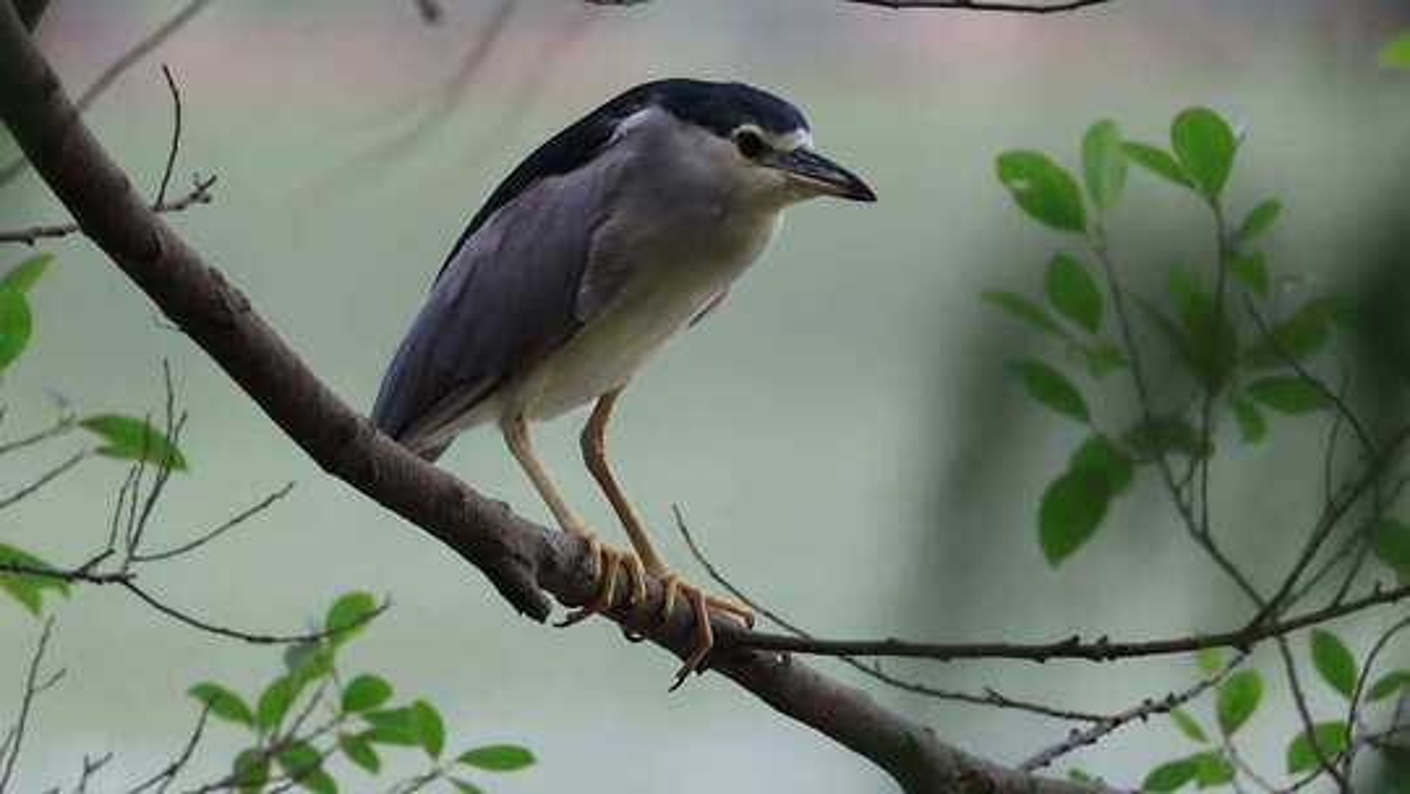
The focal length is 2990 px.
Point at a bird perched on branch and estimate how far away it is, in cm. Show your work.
Position in the image: (604, 288)
Endpoints: (437, 455), (729, 84)
Apparent span = √((729 - 437)² + (455 - 84)²) = 472 px
True span ≈ 32.0 cm
Distance from the camera = focal length × true span / apparent span = 2990 × 32.0 / 472 = 202.7 cm
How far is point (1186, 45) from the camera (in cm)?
89.6
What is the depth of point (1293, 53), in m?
0.884
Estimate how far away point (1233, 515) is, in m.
0.897
